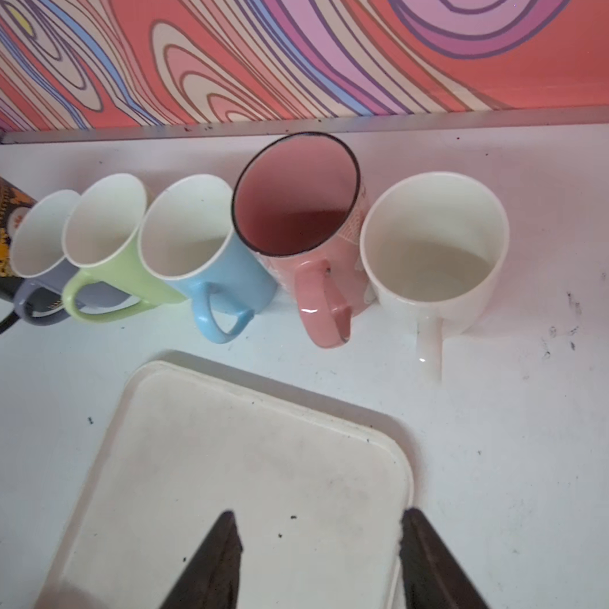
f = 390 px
Which side of the image should the green mug at (x=107, y=216) move toward to become horizontally centred? -> right
is the white mug at (x=433, y=305) close enough for the fingertips if they can only reach 7 cm? -> no
Does the pink mug lie within 4 cm of the gripper's line of approach? -> yes
From the camera's point of view, does the green mug at (x=107, y=216) need to move closer or farther to get to the white mug at (x=433, y=305)? -> closer
